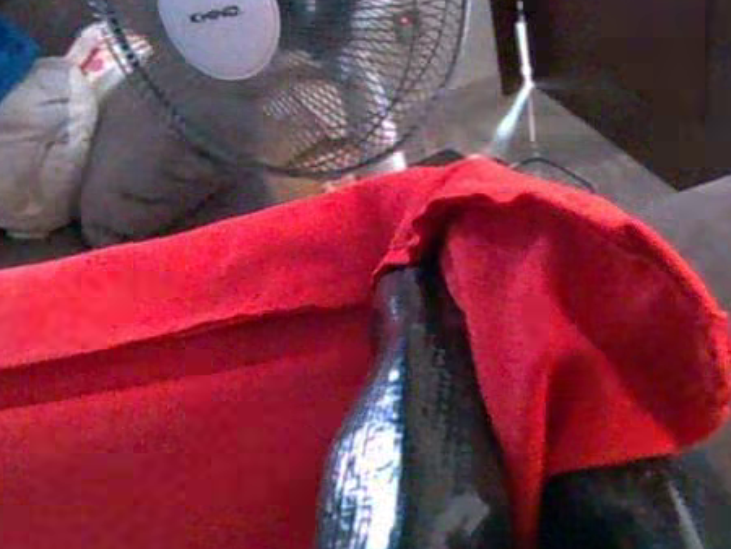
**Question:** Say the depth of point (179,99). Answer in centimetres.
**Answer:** 62.1 cm

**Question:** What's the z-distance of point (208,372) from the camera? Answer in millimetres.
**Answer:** 103 mm

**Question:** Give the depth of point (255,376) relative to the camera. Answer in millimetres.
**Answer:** 101 mm

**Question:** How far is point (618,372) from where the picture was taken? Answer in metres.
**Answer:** 0.062 m

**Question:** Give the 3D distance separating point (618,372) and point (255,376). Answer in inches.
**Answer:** 2.3 in

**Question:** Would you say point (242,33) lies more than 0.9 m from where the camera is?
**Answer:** no

